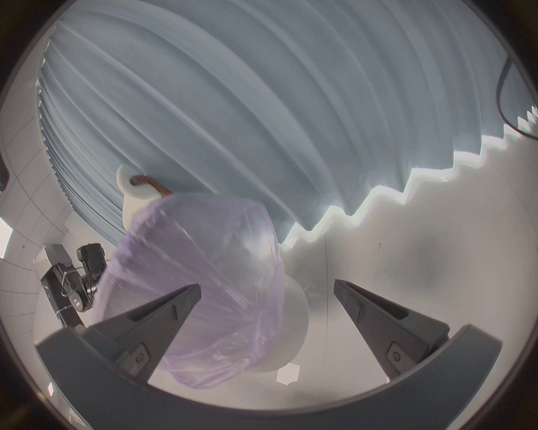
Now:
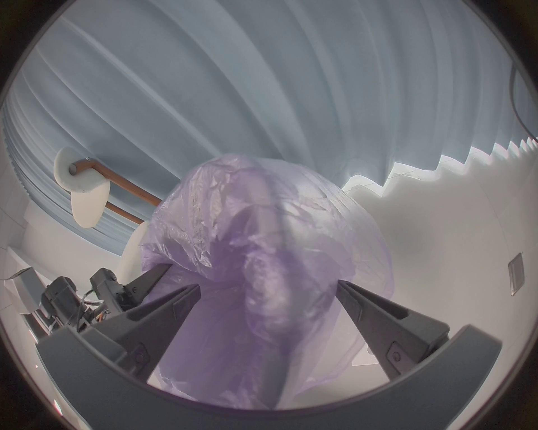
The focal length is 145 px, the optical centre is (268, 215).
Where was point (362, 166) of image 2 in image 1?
[380, 176]
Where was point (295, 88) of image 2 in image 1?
[306, 118]
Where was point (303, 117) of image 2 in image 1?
[317, 140]
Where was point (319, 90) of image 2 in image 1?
[327, 115]
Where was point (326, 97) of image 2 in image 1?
[334, 120]
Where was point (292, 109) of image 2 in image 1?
[306, 135]
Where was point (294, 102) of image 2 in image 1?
[307, 129]
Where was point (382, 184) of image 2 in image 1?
[402, 190]
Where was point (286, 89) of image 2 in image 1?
[299, 120]
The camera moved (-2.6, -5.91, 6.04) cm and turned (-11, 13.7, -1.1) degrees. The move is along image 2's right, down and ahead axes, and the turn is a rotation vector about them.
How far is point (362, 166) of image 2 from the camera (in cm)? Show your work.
In image 1: (380, 176)
Lens distortion: too large to triangulate
Depth by eye ≈ 48.2 cm
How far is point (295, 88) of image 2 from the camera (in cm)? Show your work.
In image 1: (306, 118)
Lens distortion: too large to triangulate
Depth by eye ≈ 25.0 cm
